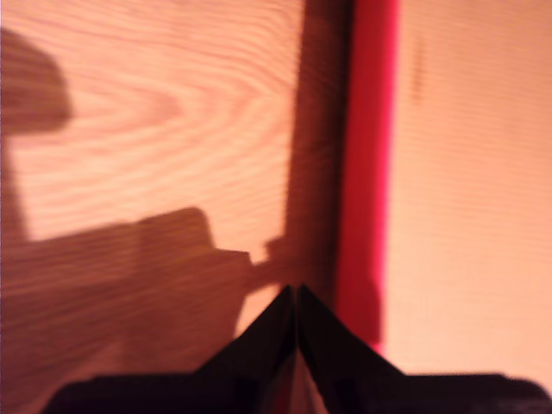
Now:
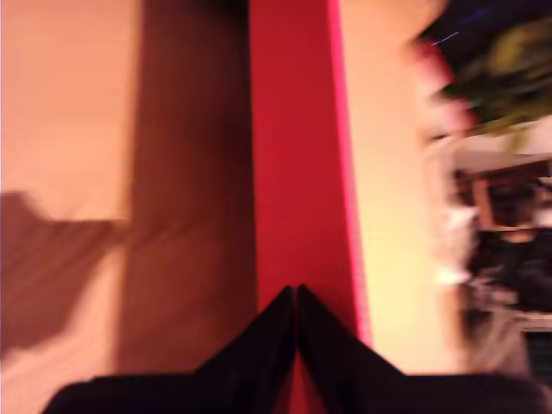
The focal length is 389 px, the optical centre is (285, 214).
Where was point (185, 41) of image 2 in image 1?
out of view
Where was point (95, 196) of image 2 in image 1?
[276, 88]
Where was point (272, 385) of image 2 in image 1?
on the gripper
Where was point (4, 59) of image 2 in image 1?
out of view
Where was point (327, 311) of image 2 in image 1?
on the gripper
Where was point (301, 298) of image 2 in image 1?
on the gripper
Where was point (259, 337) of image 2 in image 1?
on the gripper
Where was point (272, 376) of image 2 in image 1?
on the gripper
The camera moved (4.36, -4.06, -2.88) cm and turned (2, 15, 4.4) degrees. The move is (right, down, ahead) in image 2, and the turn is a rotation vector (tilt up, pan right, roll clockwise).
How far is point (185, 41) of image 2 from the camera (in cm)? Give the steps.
Match in image 1: out of view, so can't triangulate
Depth by eye ≈ 27.2 cm
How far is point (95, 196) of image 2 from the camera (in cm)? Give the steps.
Match in image 1: (276, 88)
Lens distortion: small
Without the rotation = (276, 88) rotated by (-2, -15, -4.4) degrees = (162, 103)
Parallax in y = 103 - 196 = -93 px
Pixels from centre = 103 - 214 = -111 px
Depth = (focal length · move down - pixels from centre · move ahead) / parallax = (389 · (-4.06) - (-111) · (-2.88)) / (-93) = (-1579.34 - 319.68) / (-93) = -1899.02 / (-93) = 20.4 cm
